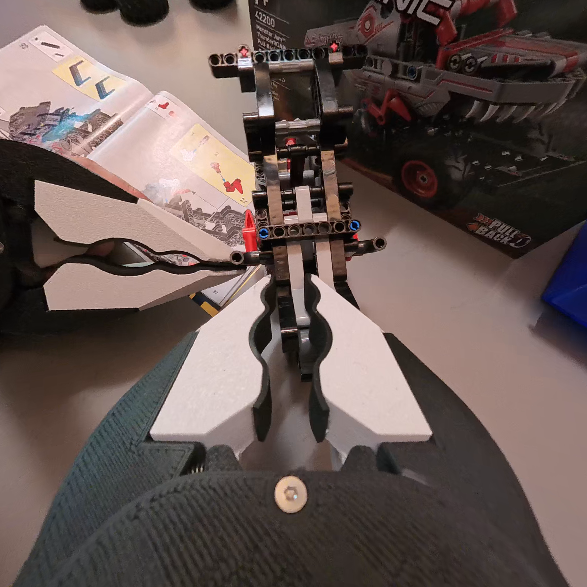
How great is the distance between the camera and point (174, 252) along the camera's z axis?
0.15 metres

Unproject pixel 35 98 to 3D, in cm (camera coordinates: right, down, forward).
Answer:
(-25.9, -19.4, 28.0)

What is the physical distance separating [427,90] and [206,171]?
17.8 cm

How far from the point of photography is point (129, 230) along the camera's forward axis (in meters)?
0.14

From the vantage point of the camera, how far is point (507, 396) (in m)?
0.19

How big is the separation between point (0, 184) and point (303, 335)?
0.499ft

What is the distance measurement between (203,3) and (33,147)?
0.34m

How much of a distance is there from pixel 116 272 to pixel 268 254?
0.267ft

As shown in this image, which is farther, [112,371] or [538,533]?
[112,371]

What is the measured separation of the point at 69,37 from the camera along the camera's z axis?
314mm

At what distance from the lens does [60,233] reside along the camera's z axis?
131mm

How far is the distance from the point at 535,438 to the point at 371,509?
21.0cm

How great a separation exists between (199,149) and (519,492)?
291 millimetres

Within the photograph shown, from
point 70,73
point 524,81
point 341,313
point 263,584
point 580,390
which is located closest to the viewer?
point 263,584

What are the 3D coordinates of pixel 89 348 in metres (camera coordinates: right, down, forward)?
(-0.153, 0.041, 0.201)

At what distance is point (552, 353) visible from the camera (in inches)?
7.94

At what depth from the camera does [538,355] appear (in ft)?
0.66

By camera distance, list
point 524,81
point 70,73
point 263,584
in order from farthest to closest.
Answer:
1. point 70,73
2. point 524,81
3. point 263,584

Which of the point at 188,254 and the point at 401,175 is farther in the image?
the point at 401,175

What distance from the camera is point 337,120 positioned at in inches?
5.77

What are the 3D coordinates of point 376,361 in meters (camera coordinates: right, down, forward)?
(0.025, 0.021, 0.082)

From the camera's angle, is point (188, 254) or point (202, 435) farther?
point (188, 254)

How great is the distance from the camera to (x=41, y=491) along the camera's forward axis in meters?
0.17
